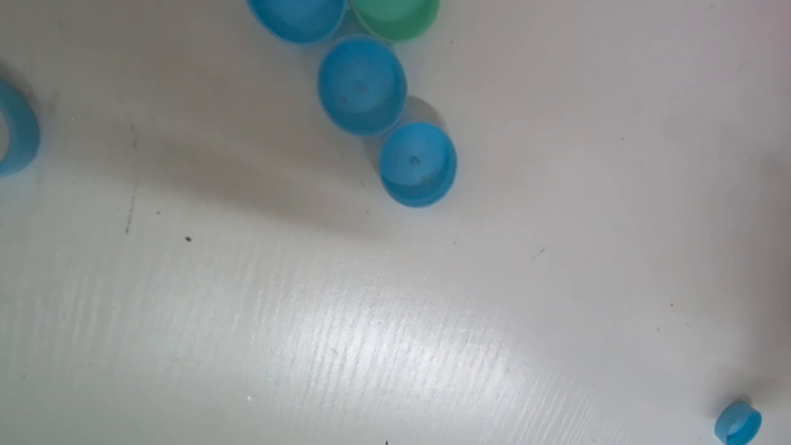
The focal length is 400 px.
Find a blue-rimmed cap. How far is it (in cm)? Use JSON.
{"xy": [739, 422], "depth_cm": 22.6}
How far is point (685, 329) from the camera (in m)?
0.201
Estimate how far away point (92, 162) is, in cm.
11.1
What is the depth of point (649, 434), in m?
0.219
